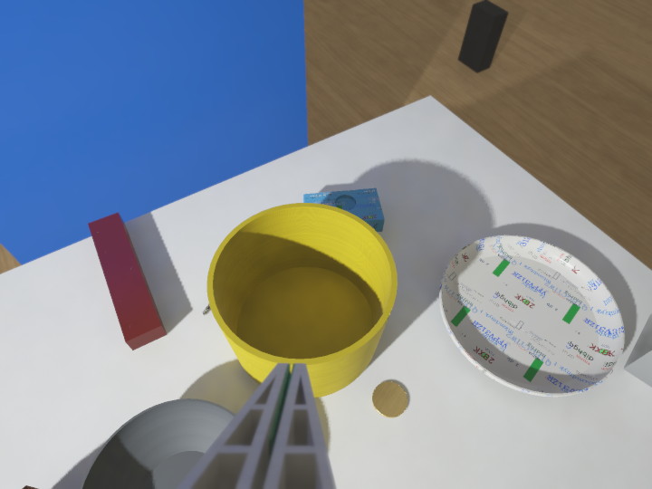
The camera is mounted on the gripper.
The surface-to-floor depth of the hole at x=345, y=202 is 0.4 cm.
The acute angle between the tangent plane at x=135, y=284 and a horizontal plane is 0°.
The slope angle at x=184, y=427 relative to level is 38°.
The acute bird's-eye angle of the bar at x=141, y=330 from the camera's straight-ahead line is 30°.
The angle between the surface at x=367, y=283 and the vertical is 3°.
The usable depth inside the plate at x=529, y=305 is 1.5 cm.
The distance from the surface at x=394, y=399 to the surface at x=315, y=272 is 12.5 cm.
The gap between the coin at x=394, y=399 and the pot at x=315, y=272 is 1.5 cm.
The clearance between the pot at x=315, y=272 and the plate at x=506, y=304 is 4.7 cm.
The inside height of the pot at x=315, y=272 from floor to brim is 7.6 cm.
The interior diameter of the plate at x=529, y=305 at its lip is 13.8 cm.
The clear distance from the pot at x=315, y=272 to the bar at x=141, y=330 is 5.1 cm.
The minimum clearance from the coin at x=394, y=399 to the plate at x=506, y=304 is 5.2 cm.
